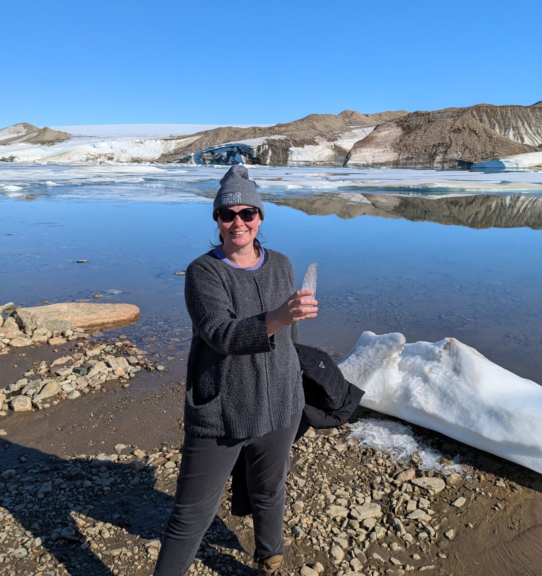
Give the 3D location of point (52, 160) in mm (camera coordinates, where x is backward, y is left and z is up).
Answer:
(-55406, 24991, 14553)

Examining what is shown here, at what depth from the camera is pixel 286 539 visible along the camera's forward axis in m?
2.22

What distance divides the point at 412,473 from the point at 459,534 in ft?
1.41

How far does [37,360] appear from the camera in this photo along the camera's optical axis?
4.12m

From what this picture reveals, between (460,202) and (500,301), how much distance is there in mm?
11994

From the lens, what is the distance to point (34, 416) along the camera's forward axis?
331 cm

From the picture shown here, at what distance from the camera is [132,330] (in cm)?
488

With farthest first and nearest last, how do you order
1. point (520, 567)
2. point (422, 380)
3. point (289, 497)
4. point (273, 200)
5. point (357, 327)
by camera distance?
point (273, 200)
point (357, 327)
point (422, 380)
point (289, 497)
point (520, 567)

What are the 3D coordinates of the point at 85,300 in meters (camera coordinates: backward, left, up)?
(-5.88, 2.25, -0.15)

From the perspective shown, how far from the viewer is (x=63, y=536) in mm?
2152

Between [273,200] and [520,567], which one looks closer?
[520,567]

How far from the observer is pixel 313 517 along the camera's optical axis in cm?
236

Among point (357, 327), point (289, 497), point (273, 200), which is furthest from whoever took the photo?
point (273, 200)

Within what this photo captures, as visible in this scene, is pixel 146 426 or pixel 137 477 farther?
pixel 146 426

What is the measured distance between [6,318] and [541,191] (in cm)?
2094

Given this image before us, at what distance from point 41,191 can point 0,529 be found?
2084 centimetres

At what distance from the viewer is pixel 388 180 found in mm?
25453

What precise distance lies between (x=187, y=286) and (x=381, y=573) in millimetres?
1473

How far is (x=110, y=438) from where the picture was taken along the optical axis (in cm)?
304

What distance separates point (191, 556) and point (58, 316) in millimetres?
3597

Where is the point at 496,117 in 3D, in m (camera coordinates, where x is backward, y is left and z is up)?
(-60.91, -28.39, 21.42)

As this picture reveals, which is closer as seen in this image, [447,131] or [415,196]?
[415,196]

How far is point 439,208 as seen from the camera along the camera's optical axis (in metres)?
15.4
